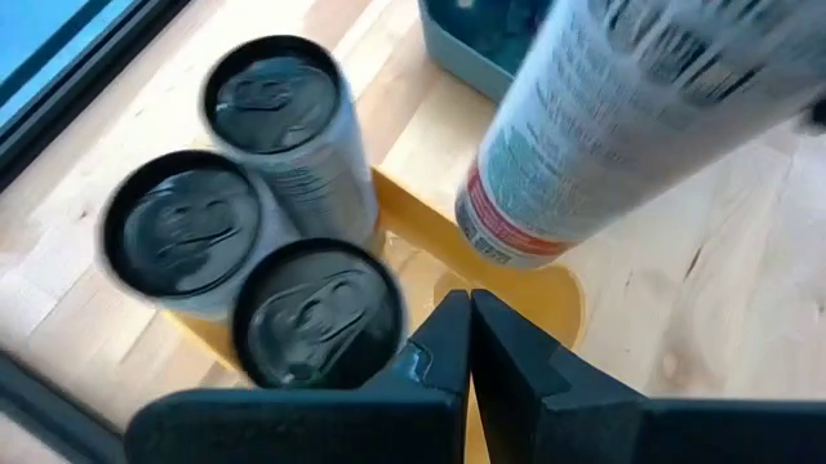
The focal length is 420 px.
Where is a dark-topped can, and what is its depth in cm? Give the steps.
Pixel: (276, 102)
Endpoints: (265, 178), (350, 96)
Apparent span = √((350 - 265)² + (178 - 96)²) = 118 px
Real span ≈ 4.4 cm
Distance from the camera = focal length × real span / apparent span = 420 × 4.4 / 118 = 15.7 cm
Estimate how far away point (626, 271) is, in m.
0.311
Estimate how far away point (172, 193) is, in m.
0.142
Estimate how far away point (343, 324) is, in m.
0.131
